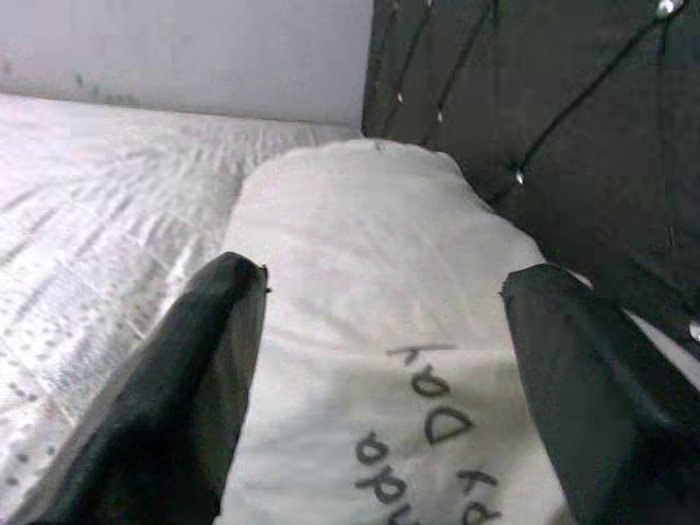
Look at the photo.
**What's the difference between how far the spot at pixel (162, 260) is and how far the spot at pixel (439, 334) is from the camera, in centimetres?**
about 33.2 cm

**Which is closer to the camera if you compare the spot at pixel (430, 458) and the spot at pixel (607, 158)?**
the spot at pixel (430, 458)

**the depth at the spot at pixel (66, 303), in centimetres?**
about 46.3 cm

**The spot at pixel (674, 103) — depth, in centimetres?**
about 28.9 cm

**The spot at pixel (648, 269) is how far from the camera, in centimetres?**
about 30.4 cm

